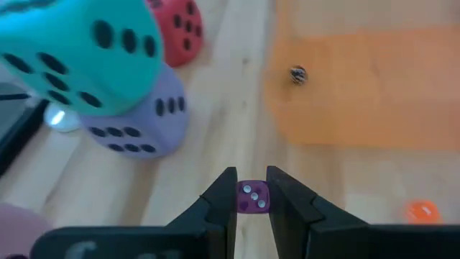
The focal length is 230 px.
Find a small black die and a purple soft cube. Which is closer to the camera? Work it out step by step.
Small black die: pixel (299, 76), depth ~ 25.7 cm
Purple soft cube: pixel (142, 133), depth ~ 20.9 cm
Compare the depths: 20.9 < 25.7
Answer: purple soft cube
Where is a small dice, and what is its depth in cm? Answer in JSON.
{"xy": [176, 13], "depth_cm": 29.5}
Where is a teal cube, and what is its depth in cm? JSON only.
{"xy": [82, 45], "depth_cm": 13.4}
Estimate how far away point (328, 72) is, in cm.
26.2
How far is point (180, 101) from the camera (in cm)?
25.2
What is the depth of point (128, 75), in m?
0.17
